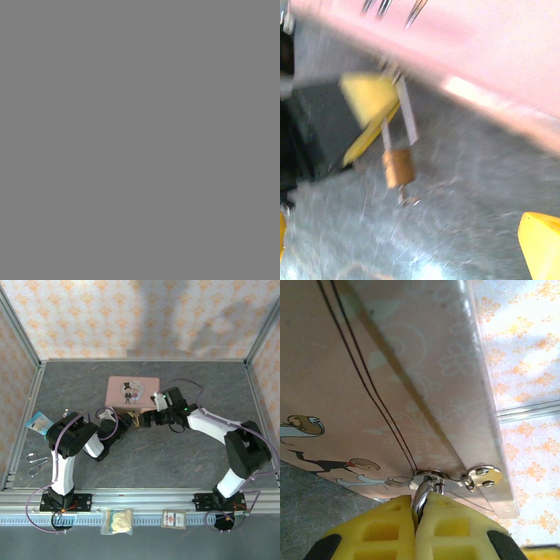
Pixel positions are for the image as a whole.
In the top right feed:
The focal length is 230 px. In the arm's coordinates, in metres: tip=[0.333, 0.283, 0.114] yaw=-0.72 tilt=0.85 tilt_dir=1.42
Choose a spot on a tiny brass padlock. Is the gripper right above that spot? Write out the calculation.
Tiny brass padlock: pixel (399, 167)
Spot straight below the gripper: (468, 208)
Offset right in the picture ~ -0.031 m
Offset up in the picture ~ 0.028 m
Picture right, in the arm's axes = (cos(yaw), sin(yaw)) = (cos(-0.72), sin(-0.72)) = (0.752, -0.659)
Picture up, in the arm's axes = (-sin(yaw), cos(yaw)) = (0.659, 0.752)
Move = offset right * picture right + offset up * picture up = -0.031 * (0.752, -0.659) + 0.028 * (0.659, 0.752) = (-0.005, 0.041) m
Target = tip + move = (0.333, 0.283) + (-0.005, 0.041) = (0.328, 0.324) m
Distance to move = sqrt((-0.005)**2 + 0.041**2) = 0.041 m
Lined up (within 0.02 m)? 0.041 >= 0.02, so no
